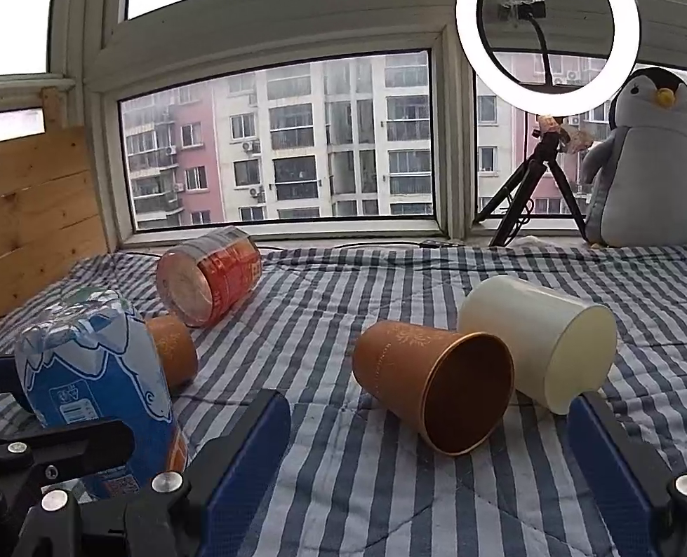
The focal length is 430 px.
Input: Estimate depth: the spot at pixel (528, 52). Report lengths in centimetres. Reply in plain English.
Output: From where the picture was taken, the spot at pixel (528, 52) is about 52.0 cm away.
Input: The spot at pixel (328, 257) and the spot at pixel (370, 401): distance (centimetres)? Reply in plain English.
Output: The 3D distance between the spot at pixel (328, 257) and the spot at pixel (370, 401) comes to 29.8 cm.
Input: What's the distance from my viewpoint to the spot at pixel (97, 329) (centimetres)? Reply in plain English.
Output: The spot at pixel (97, 329) is at a depth of 14.3 cm.
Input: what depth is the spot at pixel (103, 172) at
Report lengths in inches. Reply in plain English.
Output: Measured from the camera, the spot at pixel (103, 172) is 30.4 in away.
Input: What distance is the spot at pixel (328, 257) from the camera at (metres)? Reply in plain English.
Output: Along the camera's viewing axis, the spot at pixel (328, 257) is 0.561 m out.
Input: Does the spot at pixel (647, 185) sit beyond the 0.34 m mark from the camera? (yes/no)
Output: yes
